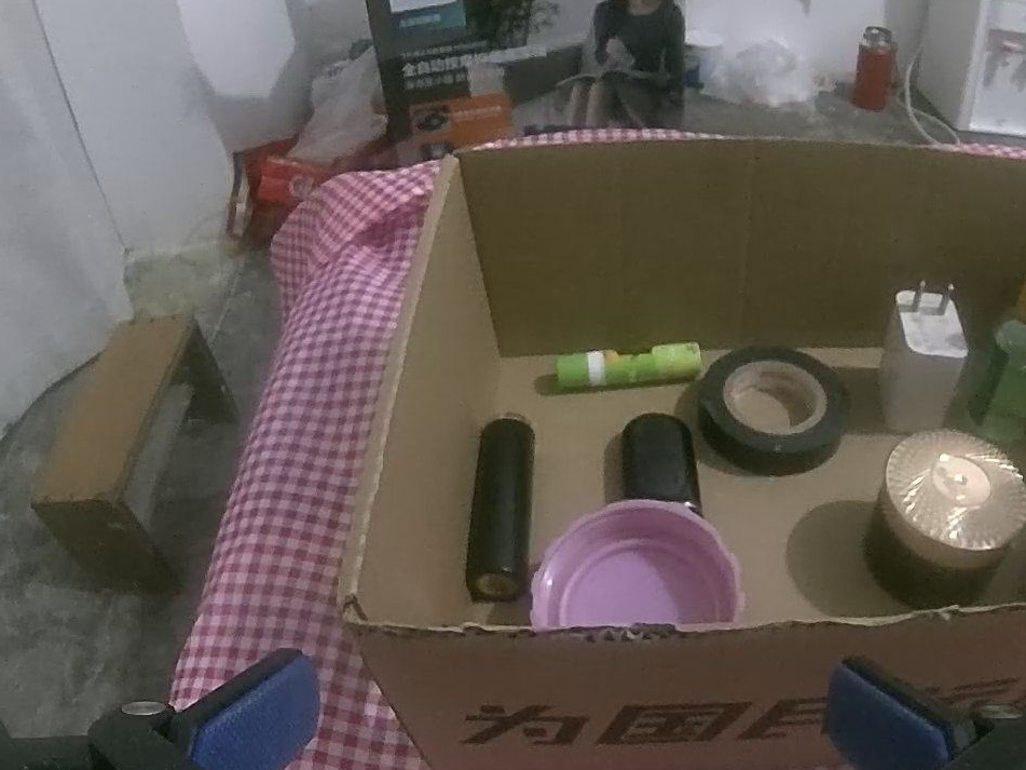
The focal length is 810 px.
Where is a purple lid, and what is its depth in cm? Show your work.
Pixel: (637, 570)
Edge pixels: (540, 565), (736, 562)
Size in pixels = sqrt((736 - 540)^2 + (565 - 562)^2) = 196 px
Real size ≈ 6.3 cm
Depth = focal length * real size / size in pixels = 810 * 6.3 / 196 = 26.0 cm
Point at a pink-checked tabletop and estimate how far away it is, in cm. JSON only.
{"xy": [312, 366], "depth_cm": 35.8}
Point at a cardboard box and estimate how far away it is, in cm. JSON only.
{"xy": [787, 712], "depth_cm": 19.1}
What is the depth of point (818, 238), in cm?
30.7
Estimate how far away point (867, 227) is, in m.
0.302
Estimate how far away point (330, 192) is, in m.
0.453
